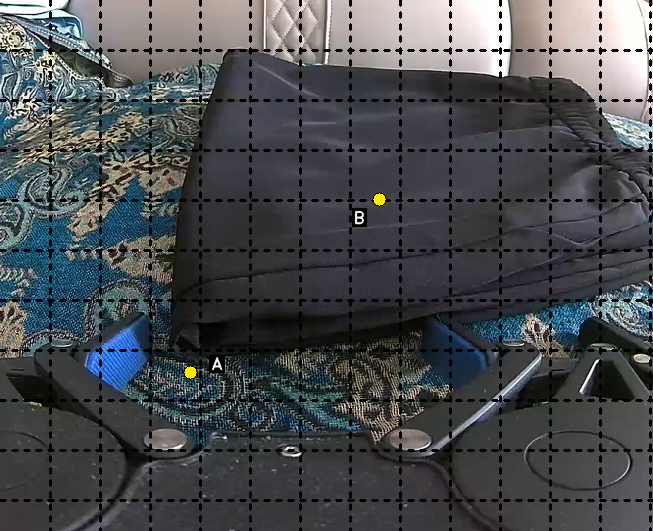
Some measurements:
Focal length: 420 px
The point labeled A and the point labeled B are 4 inches apart.
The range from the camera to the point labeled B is 7 inches.
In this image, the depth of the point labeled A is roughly 5 inches.
